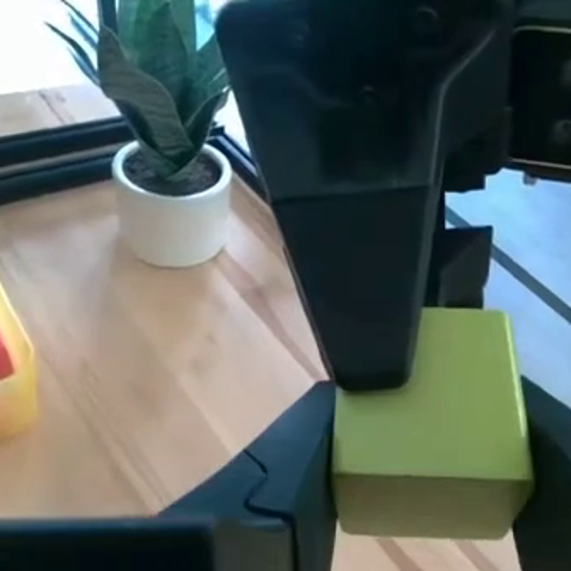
- Not the length, the width: how wide is the light green block in m? Number only.
= 0.03
- What's the distance from my viewpoint to the light green block in m? Number only.
= 0.08
